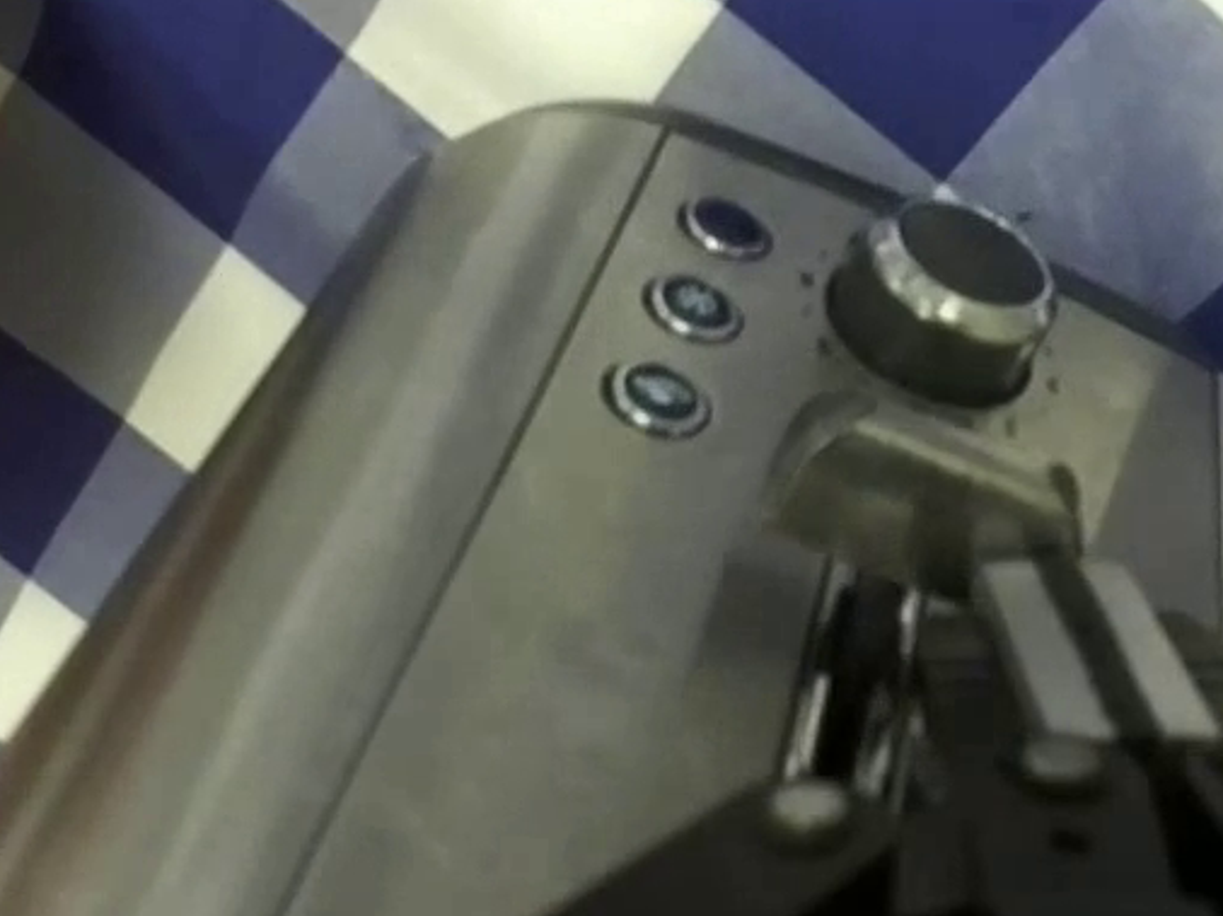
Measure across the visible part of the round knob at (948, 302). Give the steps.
True span ~ 2.6 cm
Endpoints: (847, 252), (1040, 348)
Span in pixels = sqrt((1040 - 847)**2 + (348 - 252)**2) = 216 px
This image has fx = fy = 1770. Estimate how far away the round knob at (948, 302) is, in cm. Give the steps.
Depth = focal length * true span / span in pixels = 1770 * 2.6 / 216 = 21.3 cm
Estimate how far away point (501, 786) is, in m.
0.15
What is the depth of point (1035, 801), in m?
0.12
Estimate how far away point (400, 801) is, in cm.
15.0
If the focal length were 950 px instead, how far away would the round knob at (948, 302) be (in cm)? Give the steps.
Depth = focal length * true span / span in pixels = 950 * 2.6 / 216 = 11.4 cm
